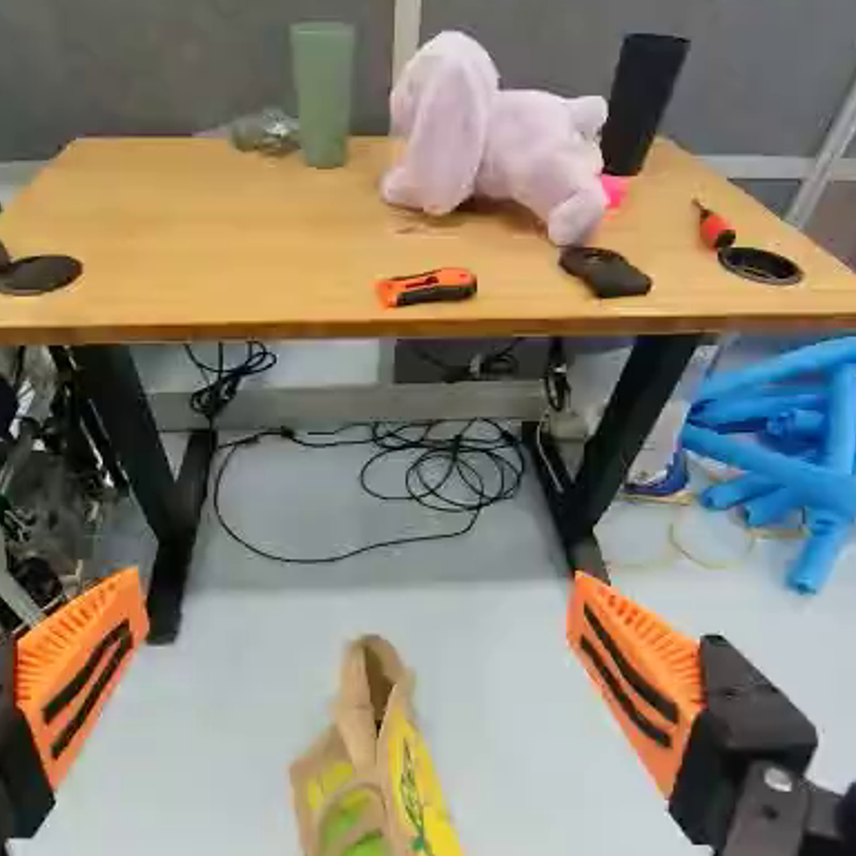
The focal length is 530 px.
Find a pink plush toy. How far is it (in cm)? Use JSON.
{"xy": [520, 146], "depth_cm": 61.8}
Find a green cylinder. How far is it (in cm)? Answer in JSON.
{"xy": [322, 45], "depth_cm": 67.2}
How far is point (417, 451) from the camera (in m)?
1.370
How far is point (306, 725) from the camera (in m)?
0.927
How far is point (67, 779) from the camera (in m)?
0.867
